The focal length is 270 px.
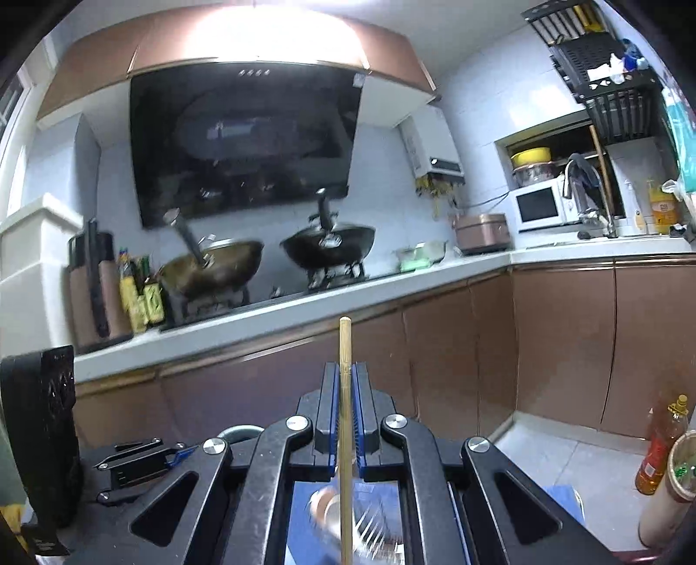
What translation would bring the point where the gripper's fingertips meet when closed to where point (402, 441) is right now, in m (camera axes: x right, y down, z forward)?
(0.017, 0.007, -0.055)

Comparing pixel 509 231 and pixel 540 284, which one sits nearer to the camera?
pixel 540 284

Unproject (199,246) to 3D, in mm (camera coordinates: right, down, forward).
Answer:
(-315, -124, 514)

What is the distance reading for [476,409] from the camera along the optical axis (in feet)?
2.702

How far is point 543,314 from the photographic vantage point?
0.815m

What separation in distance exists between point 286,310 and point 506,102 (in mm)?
1705

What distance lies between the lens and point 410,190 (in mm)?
1398

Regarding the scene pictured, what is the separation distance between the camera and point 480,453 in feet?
0.207

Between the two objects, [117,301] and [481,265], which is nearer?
[117,301]

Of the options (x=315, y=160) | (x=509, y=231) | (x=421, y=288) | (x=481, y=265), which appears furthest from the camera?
(x=509, y=231)

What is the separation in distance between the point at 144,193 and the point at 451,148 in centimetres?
163.5

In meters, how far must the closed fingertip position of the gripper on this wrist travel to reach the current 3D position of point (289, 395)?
0.438

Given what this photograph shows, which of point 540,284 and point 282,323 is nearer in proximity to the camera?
point 282,323

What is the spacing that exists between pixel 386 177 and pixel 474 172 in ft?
2.077

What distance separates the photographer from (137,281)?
0.667 m

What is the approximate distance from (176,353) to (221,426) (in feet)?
0.560

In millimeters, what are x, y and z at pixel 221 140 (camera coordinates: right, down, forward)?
(-410, -546, 710)

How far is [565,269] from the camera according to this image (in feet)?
2.288

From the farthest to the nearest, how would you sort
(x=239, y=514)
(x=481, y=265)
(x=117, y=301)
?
(x=481, y=265) → (x=117, y=301) → (x=239, y=514)

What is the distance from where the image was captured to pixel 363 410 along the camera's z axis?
0.090 m

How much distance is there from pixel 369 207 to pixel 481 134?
938 mm

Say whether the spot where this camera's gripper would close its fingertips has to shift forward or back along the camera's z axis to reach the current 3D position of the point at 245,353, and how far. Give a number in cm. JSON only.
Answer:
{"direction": "forward", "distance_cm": 35.3}

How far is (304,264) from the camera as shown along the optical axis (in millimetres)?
857

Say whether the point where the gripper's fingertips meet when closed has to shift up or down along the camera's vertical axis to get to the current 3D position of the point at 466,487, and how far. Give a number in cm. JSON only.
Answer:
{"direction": "down", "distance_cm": 1.8}

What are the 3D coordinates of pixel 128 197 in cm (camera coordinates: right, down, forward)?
(-87.4, -42.8, 75.8)

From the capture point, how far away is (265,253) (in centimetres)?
105.9

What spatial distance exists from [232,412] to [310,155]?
3.060 ft
